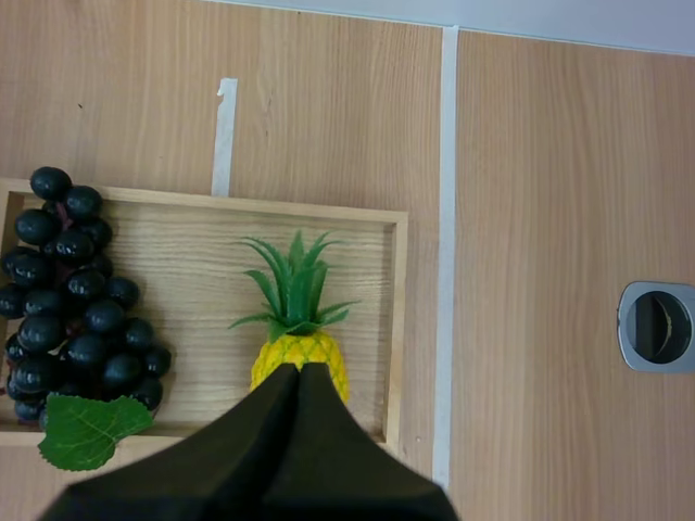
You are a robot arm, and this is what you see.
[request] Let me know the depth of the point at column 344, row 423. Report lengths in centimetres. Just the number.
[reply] 8.0
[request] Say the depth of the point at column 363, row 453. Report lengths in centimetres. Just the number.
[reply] 6.5
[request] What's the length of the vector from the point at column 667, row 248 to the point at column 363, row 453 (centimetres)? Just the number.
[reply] 36.7
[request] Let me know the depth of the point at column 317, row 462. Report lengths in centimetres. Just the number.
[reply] 6.0
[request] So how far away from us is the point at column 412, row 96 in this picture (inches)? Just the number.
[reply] 12.5
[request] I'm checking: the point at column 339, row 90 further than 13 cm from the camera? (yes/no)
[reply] Yes
